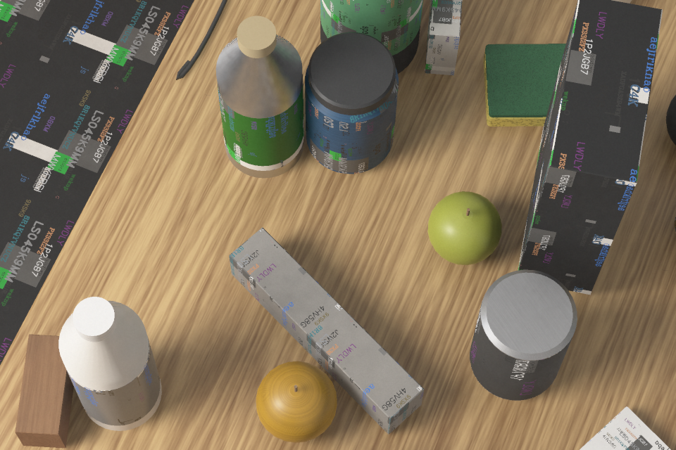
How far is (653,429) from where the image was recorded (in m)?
1.337

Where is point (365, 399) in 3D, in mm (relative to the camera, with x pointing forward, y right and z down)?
(1314, 22, 139)

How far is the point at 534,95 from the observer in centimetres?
143.1

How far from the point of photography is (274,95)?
1299 millimetres

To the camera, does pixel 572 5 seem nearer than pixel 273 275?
No

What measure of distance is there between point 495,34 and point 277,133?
0.821 feet

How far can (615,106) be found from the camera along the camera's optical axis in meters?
1.201

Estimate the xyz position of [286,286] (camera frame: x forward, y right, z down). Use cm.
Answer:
(133.7, -4.1, 5.0)

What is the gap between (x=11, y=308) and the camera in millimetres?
2244

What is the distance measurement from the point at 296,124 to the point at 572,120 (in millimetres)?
265

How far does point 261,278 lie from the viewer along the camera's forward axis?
1.340 metres

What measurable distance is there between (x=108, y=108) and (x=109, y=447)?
3.624 ft

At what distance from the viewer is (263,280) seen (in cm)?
133.9

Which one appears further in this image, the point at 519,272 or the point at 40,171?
the point at 40,171

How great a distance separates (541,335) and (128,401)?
12.61 inches

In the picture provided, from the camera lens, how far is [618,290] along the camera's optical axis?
1.385m

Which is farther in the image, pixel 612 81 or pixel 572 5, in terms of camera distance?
pixel 572 5

